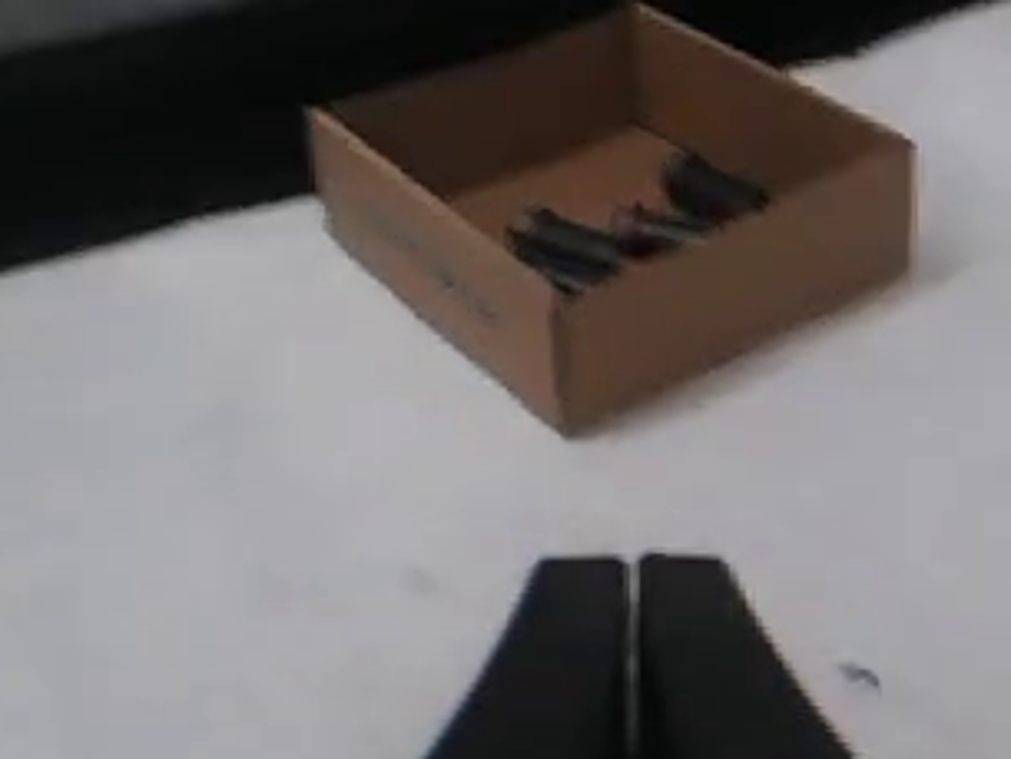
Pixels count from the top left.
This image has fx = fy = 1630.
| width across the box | 175 mm |
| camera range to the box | 509 mm |
